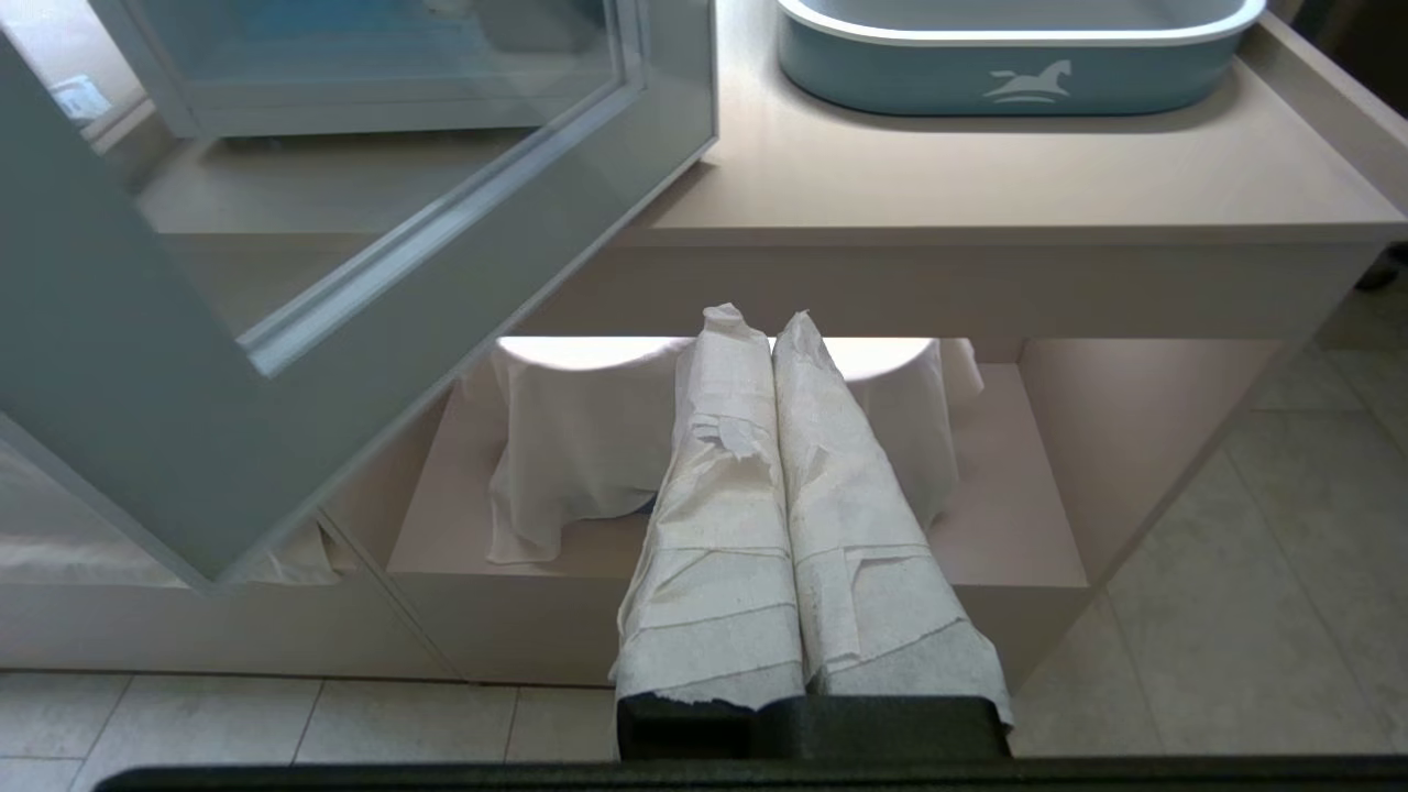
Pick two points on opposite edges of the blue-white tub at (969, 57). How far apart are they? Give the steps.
Real size ≈ 31.6 cm
Edges: (780, 57), (1232, 57)
Size in the image = 1232 - 780 = 452 px
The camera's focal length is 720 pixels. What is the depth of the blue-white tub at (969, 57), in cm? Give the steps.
Distance from the camera = focal length * real size / size in the image = 720 * 31.6 / 452 = 50.3 cm
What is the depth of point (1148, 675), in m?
1.129
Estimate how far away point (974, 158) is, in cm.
48.2
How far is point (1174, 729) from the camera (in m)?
1.081
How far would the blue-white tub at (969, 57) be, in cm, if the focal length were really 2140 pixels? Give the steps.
Distance from the camera = focal length * real size / size in the image = 2140 * 31.6 / 452 = 149.6 cm
